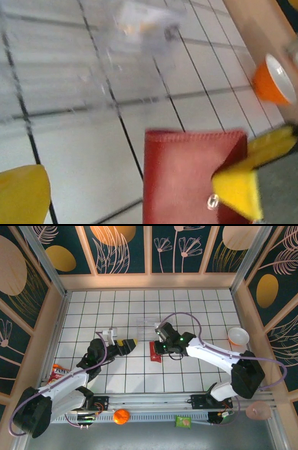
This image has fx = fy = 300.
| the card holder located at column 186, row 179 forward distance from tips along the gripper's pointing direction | 84 mm. |
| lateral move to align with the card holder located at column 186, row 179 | Right: 2 mm. |
